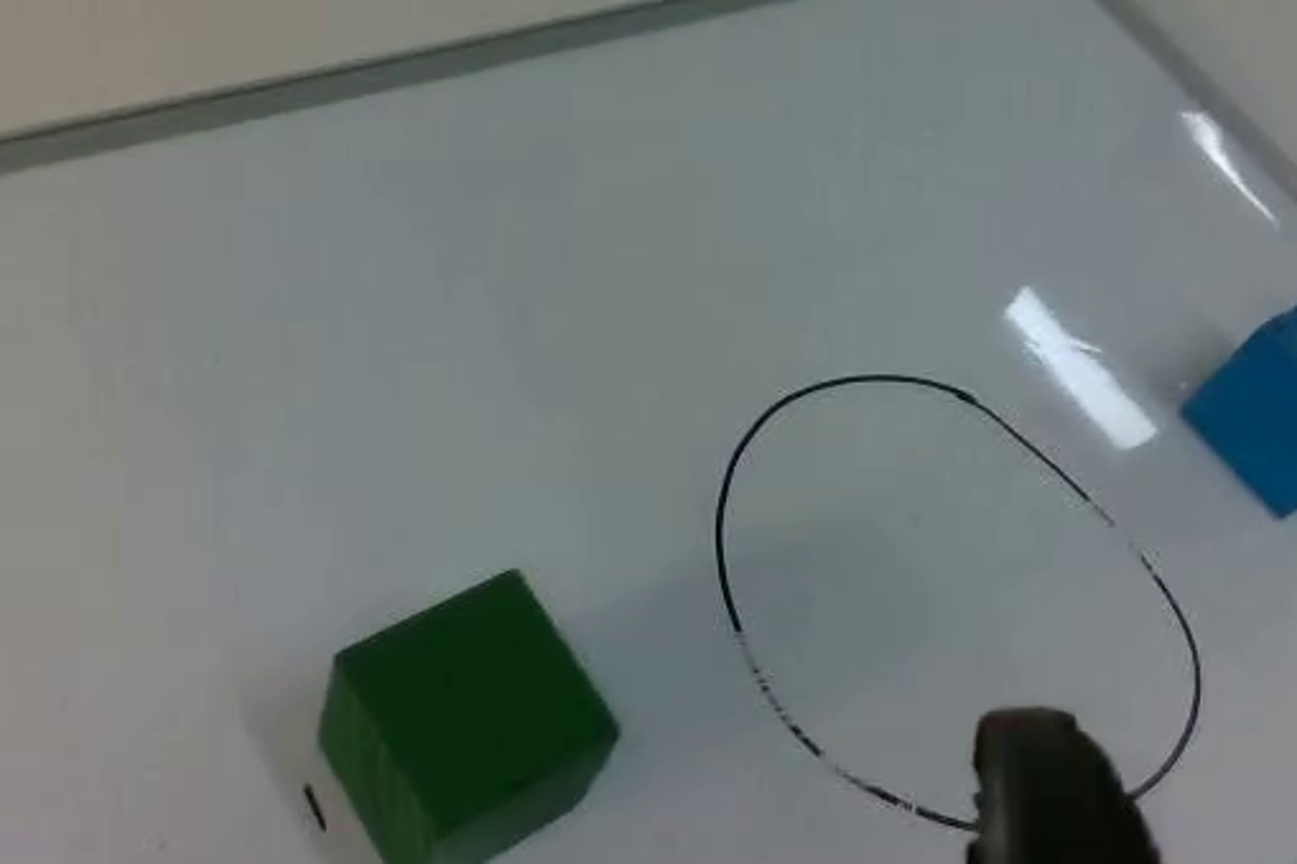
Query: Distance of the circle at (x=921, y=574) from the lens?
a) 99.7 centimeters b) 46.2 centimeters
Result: b
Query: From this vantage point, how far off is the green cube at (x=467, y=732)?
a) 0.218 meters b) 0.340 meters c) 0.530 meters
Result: b
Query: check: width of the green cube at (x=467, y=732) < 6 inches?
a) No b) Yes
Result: b
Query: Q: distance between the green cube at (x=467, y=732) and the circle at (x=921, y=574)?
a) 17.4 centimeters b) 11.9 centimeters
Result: a
